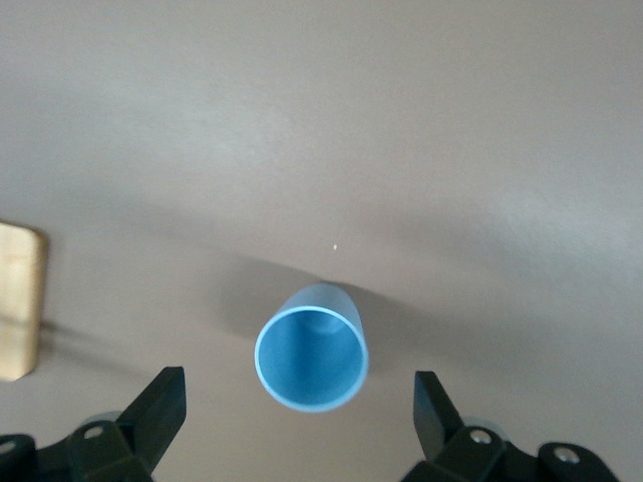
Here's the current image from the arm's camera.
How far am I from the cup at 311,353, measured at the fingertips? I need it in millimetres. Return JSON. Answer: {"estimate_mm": 186}
